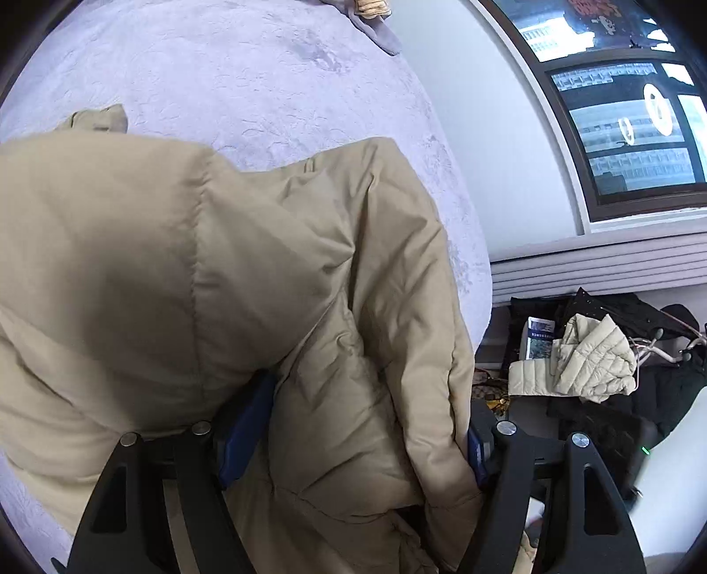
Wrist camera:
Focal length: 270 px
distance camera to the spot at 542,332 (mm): 1168
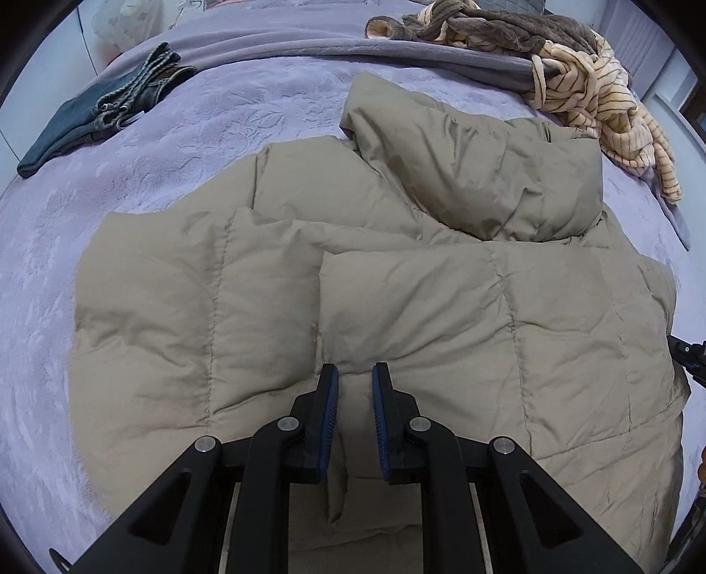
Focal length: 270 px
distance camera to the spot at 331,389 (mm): 94
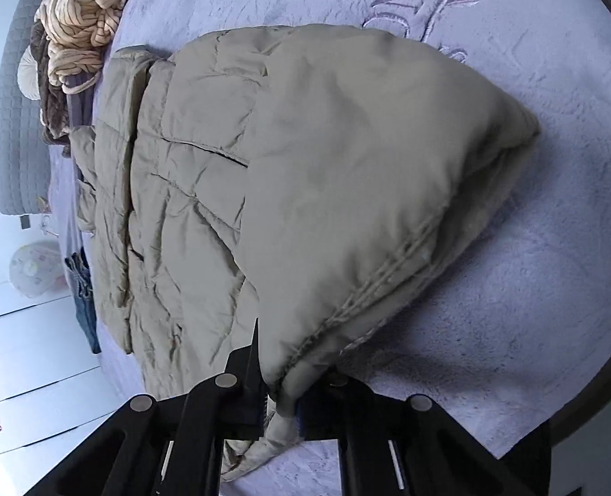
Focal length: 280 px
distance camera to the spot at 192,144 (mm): 175
